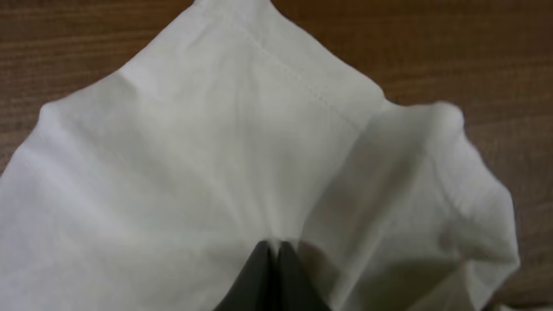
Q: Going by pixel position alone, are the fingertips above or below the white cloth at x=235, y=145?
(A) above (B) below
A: (B) below
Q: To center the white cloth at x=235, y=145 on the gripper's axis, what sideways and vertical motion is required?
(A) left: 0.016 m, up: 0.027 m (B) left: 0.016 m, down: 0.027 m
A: (A) left: 0.016 m, up: 0.027 m
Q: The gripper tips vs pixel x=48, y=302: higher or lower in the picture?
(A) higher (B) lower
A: (A) higher
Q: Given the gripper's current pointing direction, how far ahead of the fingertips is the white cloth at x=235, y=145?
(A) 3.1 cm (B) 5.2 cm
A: (A) 3.1 cm
